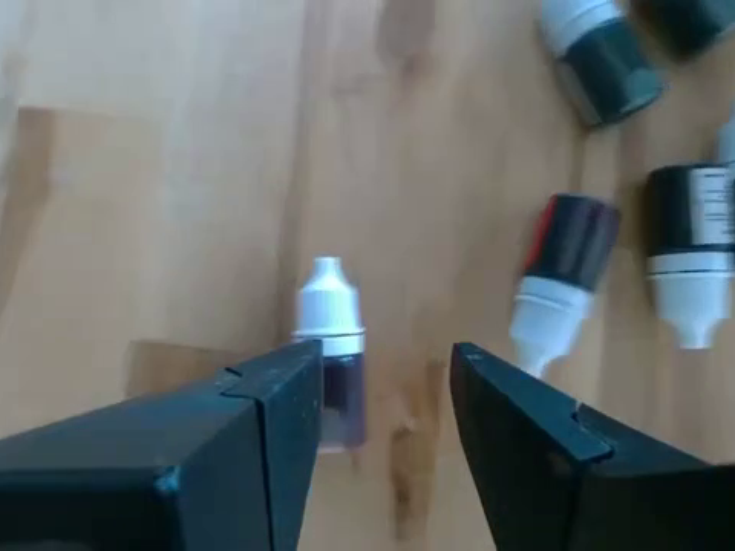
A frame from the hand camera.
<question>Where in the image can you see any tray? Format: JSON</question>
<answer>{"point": null}</answer>
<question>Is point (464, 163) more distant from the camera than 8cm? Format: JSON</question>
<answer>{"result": true}</answer>
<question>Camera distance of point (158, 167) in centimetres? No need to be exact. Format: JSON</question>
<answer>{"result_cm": 14}</answer>
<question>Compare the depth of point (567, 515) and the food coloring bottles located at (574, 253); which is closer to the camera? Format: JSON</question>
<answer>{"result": "point (567, 515)"}</answer>
